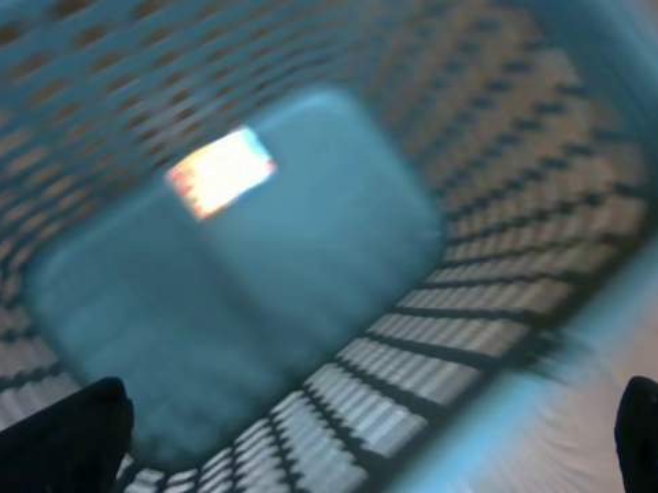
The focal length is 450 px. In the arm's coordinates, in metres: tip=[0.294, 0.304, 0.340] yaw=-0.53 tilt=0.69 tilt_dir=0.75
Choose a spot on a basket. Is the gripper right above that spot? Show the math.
Basket: pixel (328, 327)
Spot straight below the gripper: (267, 353)
Error right in the picture ≈ 0.055 m
Error up in the picture ≈ 0.023 m
Picture right, in the arm's axes = (cos(yaw), sin(yaw)) = (cos(-0.53), sin(-0.53)) = (0.863, -0.506)
Picture up, in the arm's axes = (-sin(yaw), cos(yaw)) = (0.506, 0.863)
Move = error right × picture right + error up × picture up = 0.055 × (0.863, -0.506) + 0.023 × (0.506, 0.863) = (0.059, -0.008) m
Goal = tip + move = (0.294, 0.304) + (0.059, -0.008) = (0.353, 0.296) m
Distance to move = √(0.059² + (-0.008)²) = 0.060 m
Lined up (within 0.02 m)? 0.060 ≥ 0.02, so no
